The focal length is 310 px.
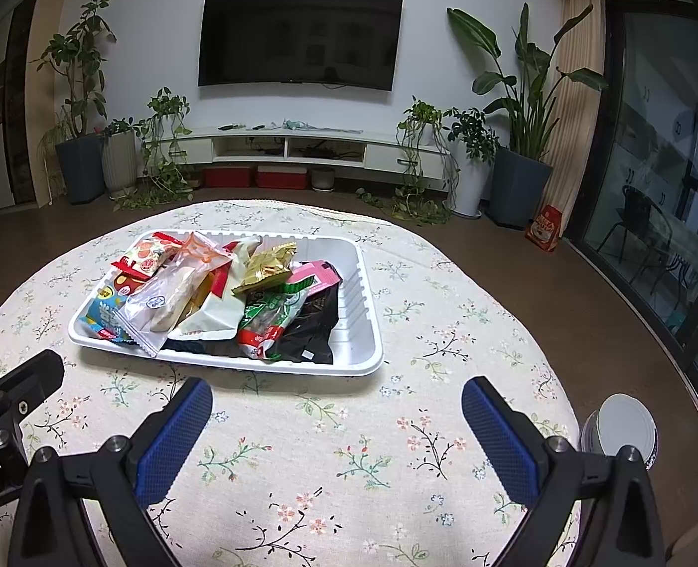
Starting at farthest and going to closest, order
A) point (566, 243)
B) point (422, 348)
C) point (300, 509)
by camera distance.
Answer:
point (566, 243)
point (422, 348)
point (300, 509)

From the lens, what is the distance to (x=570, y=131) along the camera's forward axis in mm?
1606

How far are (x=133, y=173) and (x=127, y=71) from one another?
2.785 ft

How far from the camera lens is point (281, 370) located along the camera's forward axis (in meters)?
0.197

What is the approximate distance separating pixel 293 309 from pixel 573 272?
79.97 inches

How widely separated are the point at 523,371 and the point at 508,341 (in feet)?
0.138

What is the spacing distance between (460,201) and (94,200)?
8.842 feet

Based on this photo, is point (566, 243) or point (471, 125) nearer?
point (471, 125)

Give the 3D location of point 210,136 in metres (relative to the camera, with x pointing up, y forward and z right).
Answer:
(0.926, 1.607, -0.847)

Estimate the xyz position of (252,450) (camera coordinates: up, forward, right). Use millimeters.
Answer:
(-107, 169, -61)

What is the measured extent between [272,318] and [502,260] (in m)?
1.608

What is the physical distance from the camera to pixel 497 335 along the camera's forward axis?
0.291 m

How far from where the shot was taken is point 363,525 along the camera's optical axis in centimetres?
13.7

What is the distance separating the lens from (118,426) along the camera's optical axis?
0.505 ft

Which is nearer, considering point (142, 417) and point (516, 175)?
point (142, 417)

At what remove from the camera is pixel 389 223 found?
0.467 m

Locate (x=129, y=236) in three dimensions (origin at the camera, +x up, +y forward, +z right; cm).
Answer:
(7.4, 37.2, -33.1)

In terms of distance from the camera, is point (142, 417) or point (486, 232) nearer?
point (142, 417)

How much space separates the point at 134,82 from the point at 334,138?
1.621 m

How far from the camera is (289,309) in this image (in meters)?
0.219

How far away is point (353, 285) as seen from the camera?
306 millimetres

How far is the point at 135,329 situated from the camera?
0.179 meters

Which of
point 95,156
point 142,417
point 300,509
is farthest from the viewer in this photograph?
point 95,156
